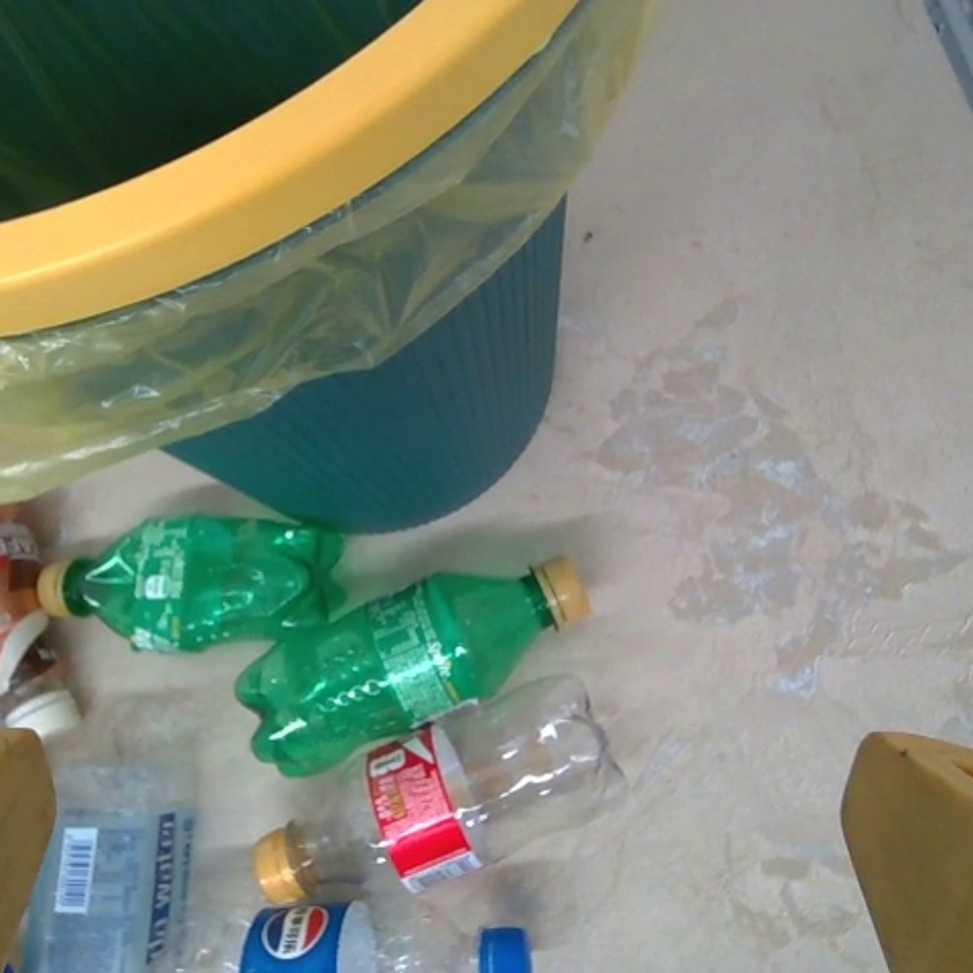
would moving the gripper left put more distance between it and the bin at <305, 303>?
No.
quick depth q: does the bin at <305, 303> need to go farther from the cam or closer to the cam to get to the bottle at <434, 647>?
Farther.
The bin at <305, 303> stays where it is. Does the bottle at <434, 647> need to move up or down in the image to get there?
Up.
